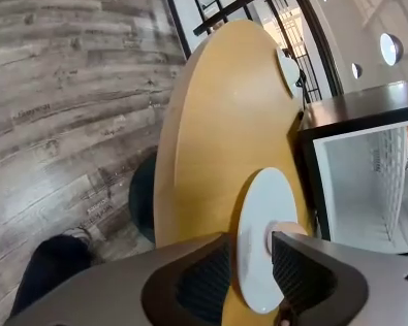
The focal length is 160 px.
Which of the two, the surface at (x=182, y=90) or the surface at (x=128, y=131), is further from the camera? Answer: the surface at (x=128, y=131)
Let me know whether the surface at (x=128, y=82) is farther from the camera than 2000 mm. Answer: no
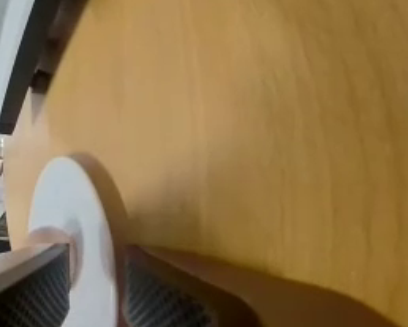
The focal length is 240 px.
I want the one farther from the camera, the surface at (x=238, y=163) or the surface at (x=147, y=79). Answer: the surface at (x=147, y=79)
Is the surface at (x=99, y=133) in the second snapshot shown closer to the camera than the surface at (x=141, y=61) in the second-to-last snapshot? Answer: yes
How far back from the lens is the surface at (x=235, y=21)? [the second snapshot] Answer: 87 mm
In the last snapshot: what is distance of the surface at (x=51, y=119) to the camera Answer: 199 mm
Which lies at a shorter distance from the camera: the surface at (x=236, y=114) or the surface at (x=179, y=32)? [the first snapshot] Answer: the surface at (x=236, y=114)
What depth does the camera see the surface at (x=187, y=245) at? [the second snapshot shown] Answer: 106 mm
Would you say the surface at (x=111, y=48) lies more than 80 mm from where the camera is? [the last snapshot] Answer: yes
